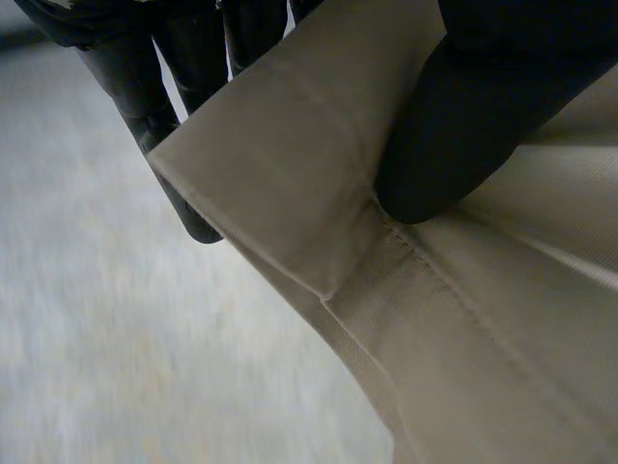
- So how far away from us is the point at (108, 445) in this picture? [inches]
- 23.2 in, roughly.
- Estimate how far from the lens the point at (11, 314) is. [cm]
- Maybe 69.7 cm.
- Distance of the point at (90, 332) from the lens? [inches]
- The depth is 26.9 in.
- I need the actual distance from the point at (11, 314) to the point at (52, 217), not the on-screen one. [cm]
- Looks like 21.8 cm.
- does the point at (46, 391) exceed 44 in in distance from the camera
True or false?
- False
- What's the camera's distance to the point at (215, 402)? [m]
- It's 0.629 m away.
